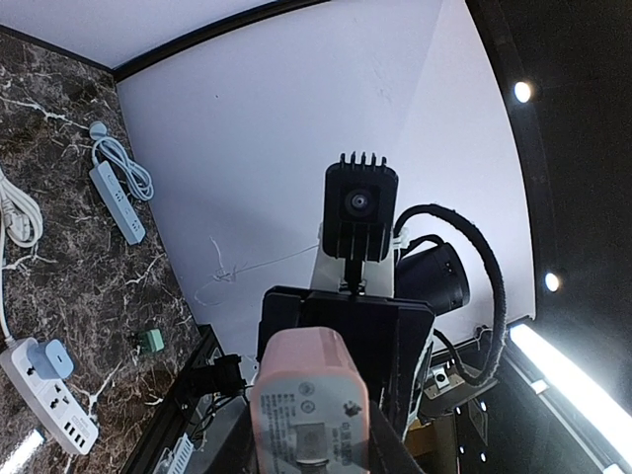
1. Can you tell if the spot at pixel column 232, row 242 is closer to the camera than the spot at pixel column 529, row 369?
No.
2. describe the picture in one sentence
A wrist-camera view shows a gripper with a pinkish object at its tip, power strips and cords on a dark marbled surface to the left, and black robot hardware in front of white panels.
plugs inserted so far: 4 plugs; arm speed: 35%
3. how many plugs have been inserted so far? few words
4 plugs so far
4. Which is farther away in this picture, the spot at pixel column 413, row 353 or the plug at column 310, row 393?
The spot at pixel column 413, row 353.
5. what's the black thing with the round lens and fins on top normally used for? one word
Imaging
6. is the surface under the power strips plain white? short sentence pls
No, it's dark with a marbled pattern.
7. What depth would a depth sensor at the camera report for the spot at pixel column 300, row 147?
787mm.
